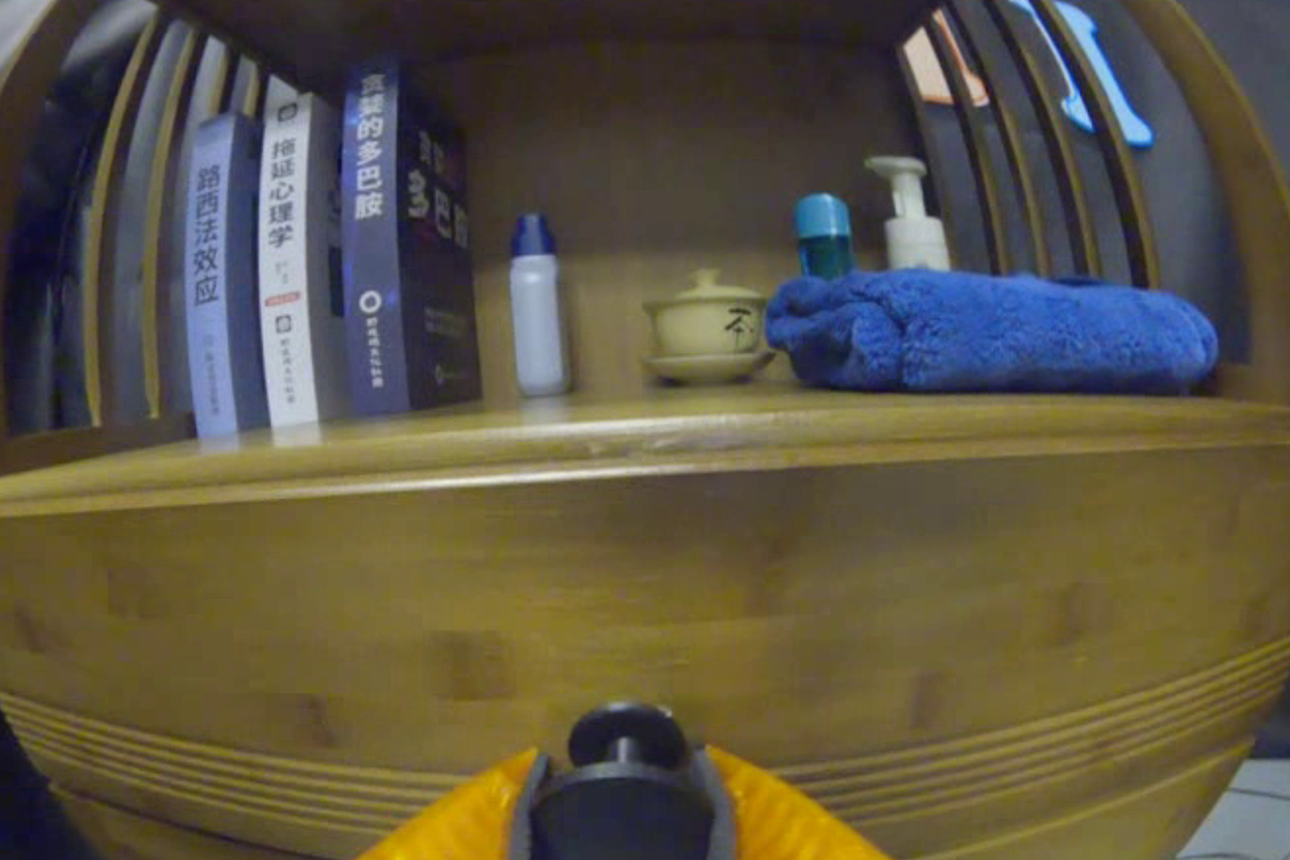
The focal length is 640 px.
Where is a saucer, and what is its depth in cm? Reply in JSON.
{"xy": [684, 368], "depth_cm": 38.1}
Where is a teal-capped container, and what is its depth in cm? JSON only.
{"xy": [823, 230], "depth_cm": 36.2}
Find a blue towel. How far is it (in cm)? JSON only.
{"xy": [912, 328], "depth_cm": 19.3}
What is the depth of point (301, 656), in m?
0.149
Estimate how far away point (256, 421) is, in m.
0.329
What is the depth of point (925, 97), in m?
0.387
